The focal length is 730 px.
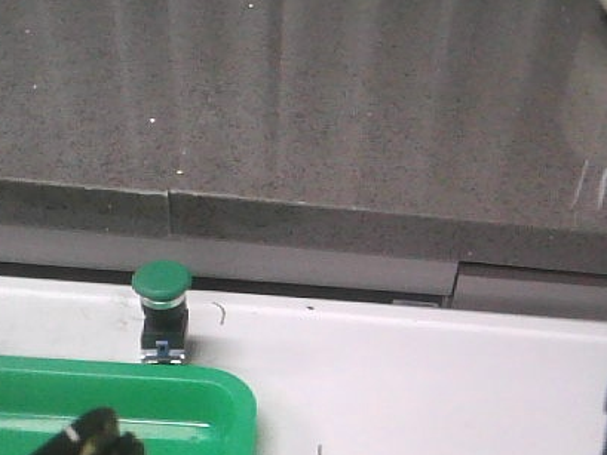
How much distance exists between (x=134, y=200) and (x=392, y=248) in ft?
0.641

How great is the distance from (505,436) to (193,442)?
0.689 ft

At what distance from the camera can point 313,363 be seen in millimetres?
537

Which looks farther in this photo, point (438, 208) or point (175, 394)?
point (438, 208)

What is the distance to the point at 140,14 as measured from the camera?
826mm

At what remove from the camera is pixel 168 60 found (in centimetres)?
73.6

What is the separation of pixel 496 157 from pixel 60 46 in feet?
1.417

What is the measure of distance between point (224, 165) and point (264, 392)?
0.597 ft

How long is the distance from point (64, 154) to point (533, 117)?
0.427m

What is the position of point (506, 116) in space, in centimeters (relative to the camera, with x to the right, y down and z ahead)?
(19.7, -10.8, 70.1)

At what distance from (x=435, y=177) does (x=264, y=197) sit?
0.145m

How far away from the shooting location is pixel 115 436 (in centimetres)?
10.7

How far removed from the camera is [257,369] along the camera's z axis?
530 mm

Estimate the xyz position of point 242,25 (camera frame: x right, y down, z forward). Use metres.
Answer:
(-0.067, -0.224, 0.832)

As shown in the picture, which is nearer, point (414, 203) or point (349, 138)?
point (414, 203)

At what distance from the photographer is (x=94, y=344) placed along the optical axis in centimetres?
54.1

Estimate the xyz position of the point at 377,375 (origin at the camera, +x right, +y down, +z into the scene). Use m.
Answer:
(0.054, 0.109, 0.531)

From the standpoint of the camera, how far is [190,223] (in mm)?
556

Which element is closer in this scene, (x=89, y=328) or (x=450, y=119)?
(x=89, y=328)

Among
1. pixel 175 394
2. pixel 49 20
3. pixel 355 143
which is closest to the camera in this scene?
pixel 175 394

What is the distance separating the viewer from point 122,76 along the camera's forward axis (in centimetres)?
69.8

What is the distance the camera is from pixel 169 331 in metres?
0.504

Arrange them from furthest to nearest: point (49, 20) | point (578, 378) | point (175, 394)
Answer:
point (49, 20), point (578, 378), point (175, 394)
